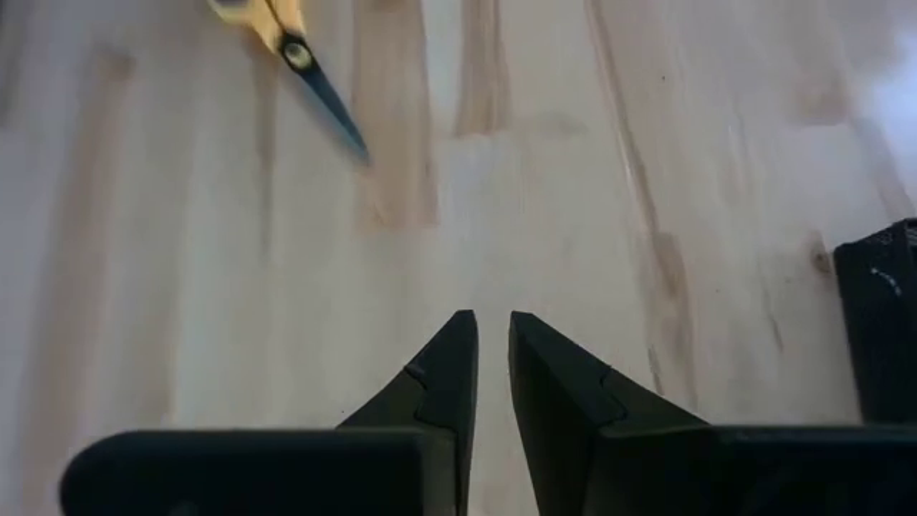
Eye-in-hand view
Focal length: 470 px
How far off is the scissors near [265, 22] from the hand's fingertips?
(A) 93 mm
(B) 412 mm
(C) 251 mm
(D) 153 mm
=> C
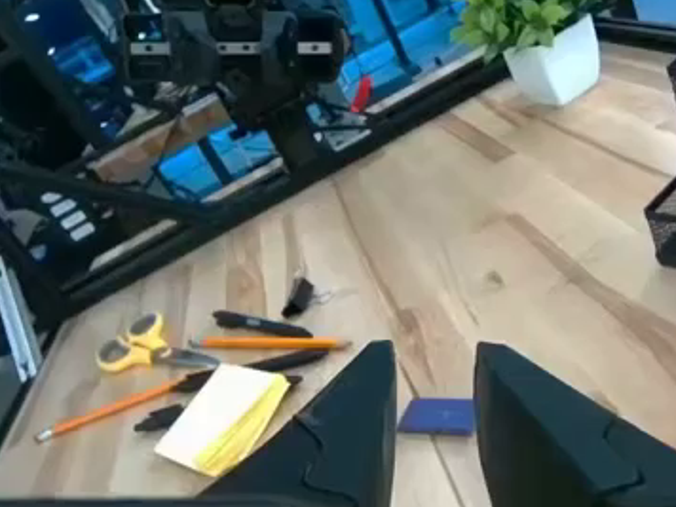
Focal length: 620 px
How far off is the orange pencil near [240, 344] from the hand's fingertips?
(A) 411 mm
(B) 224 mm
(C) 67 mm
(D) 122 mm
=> A
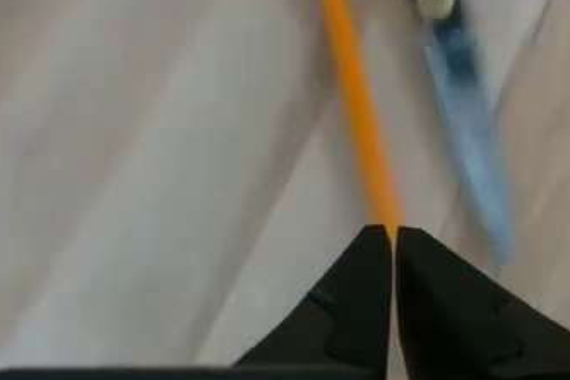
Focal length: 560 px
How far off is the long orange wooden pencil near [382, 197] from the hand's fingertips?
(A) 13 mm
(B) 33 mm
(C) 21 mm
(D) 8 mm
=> B
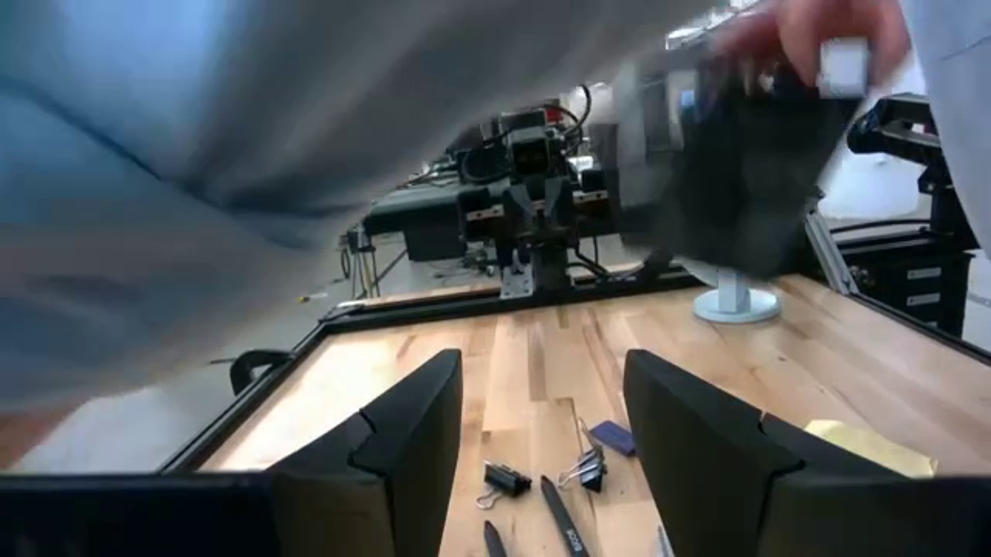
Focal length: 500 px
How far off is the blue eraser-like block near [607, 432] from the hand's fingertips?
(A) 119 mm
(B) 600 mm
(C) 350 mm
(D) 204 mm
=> C
